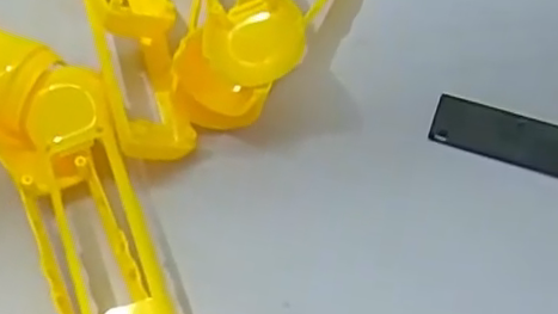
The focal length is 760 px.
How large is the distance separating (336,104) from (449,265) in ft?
0.35

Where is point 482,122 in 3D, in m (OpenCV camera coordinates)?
(0.110, -0.019, 0.418)

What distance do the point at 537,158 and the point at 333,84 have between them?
0.12 meters

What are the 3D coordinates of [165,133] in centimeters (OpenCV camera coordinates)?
(-5.9, -1.2, 39.3)

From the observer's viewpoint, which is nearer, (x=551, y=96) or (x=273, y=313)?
(x=273, y=313)

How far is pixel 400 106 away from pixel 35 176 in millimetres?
199

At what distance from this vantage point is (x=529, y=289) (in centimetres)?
37.6

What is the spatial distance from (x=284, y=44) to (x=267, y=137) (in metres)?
0.05

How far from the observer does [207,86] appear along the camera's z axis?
39.5 cm

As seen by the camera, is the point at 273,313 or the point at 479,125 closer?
the point at 273,313

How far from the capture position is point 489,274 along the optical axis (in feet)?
1.24

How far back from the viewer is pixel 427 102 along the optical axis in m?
0.42

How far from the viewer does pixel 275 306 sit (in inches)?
14.81

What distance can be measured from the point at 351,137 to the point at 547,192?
0.342 ft

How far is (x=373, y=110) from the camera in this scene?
42.2 centimetres

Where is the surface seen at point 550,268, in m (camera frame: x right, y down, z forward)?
(0.133, 0.055, 0.380)

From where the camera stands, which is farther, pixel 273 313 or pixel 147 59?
pixel 147 59

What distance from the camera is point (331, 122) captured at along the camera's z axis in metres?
0.42

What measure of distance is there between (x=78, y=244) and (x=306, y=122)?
0.14 meters

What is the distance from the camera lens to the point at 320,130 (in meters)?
0.42

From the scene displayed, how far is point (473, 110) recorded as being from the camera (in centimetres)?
42.4
